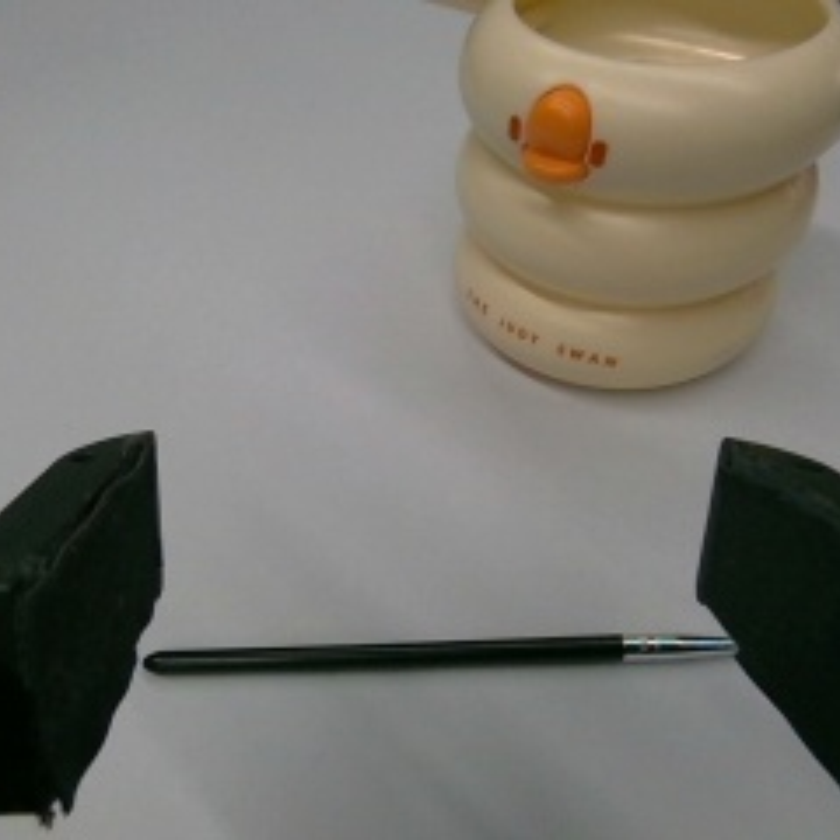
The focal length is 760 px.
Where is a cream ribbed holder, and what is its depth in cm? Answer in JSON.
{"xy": [659, 110], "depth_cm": 17.1}
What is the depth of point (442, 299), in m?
0.274
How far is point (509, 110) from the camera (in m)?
0.187
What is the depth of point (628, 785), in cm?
15.9
